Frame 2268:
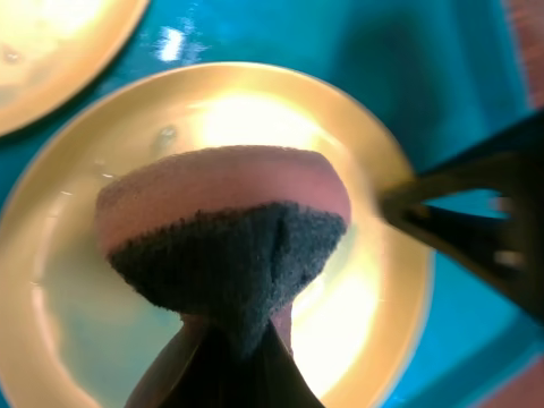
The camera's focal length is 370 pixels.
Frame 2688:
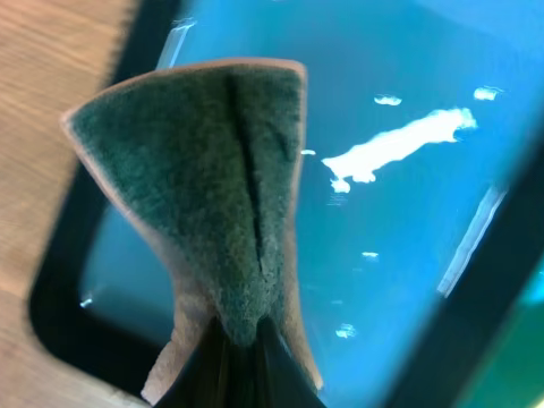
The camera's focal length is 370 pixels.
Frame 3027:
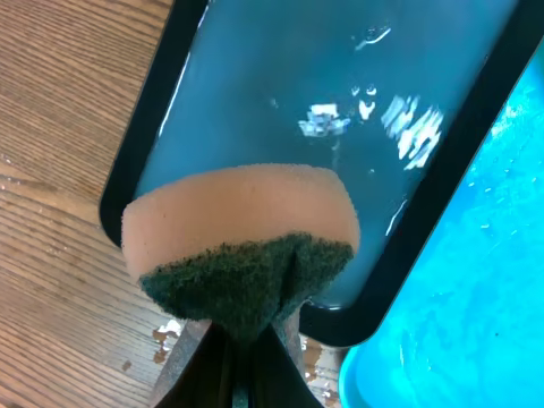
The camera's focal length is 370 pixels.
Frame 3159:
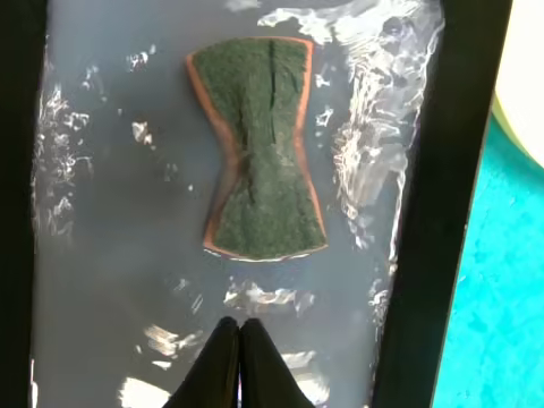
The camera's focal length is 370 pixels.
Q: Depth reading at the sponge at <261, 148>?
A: approx. 14 cm
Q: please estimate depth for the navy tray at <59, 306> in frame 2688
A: approx. 17 cm
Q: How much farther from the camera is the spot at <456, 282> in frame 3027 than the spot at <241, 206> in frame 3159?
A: 11 cm
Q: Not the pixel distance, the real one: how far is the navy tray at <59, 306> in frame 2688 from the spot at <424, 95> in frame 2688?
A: approx. 20 cm
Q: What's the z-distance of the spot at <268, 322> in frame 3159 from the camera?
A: approx. 18 cm
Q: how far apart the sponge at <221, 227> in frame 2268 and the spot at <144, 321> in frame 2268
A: approx. 11 cm
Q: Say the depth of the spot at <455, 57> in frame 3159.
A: approx. 17 cm
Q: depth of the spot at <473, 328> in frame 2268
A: approx. 23 cm
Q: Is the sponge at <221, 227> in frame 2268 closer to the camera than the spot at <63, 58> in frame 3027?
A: yes
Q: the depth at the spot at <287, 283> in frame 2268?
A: approx. 8 cm
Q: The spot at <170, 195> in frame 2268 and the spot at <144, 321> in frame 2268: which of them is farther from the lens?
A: the spot at <144, 321> in frame 2268
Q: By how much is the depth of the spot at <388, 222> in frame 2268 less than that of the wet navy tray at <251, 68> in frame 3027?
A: 6 cm
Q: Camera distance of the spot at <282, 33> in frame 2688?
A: approx. 17 cm
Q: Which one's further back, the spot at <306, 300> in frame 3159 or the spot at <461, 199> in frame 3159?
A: the spot at <306, 300> in frame 3159
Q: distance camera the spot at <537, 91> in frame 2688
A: approx. 17 cm
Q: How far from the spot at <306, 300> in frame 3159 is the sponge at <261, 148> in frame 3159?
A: approx. 8 cm
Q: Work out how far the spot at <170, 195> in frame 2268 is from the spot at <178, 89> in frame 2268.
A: approx. 9 cm
